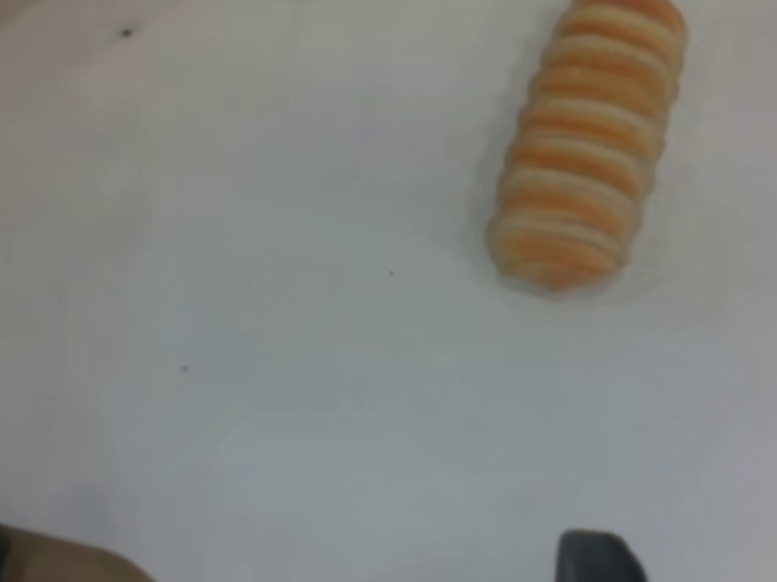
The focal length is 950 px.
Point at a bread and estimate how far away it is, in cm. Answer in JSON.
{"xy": [589, 137], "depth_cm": 40.4}
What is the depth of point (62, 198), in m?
0.445
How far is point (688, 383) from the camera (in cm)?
41.7
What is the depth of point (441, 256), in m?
0.433
